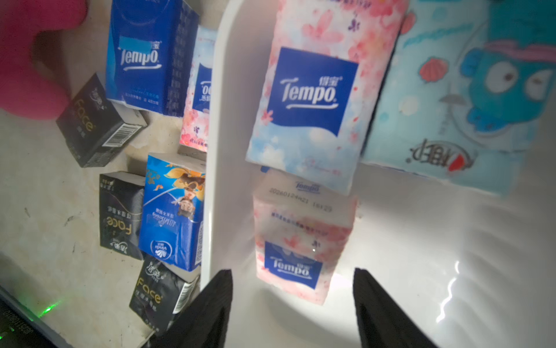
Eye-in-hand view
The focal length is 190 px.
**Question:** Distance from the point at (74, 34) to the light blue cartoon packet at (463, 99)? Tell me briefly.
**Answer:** About 291 millimetres apart.

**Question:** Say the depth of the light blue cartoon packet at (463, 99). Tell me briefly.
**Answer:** The light blue cartoon packet at (463, 99) sits about 69 millimetres away.

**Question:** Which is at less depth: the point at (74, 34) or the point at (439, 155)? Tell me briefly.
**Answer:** The point at (439, 155).

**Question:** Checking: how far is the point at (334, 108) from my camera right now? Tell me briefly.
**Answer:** Roughly 79 millimetres from the viewpoint.

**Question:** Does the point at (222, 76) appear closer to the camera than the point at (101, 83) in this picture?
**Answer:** yes

